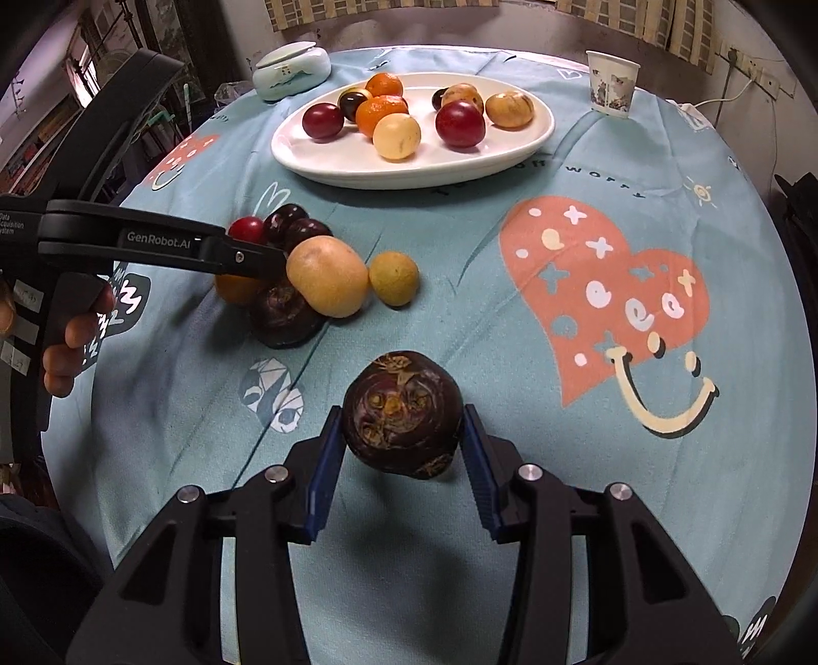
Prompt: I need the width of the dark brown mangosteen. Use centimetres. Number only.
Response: 4.2

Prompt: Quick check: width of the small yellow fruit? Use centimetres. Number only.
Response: 2.5

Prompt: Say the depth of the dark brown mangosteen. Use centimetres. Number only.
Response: 10.1

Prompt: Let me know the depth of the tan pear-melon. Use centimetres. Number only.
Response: 14.2

